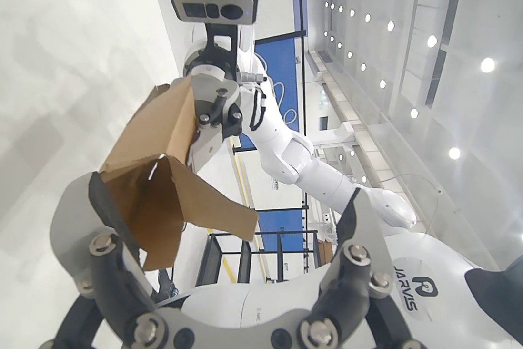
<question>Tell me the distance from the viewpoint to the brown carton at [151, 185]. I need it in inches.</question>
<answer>The camera is 7.2 in from the brown carton at [151, 185].</answer>
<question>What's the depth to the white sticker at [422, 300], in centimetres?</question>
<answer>Approximately 31.0 cm.</answer>
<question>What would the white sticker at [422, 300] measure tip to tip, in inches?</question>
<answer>About 3.8 in.</answer>
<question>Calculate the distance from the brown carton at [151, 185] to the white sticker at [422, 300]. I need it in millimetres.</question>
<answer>397 mm or so.</answer>
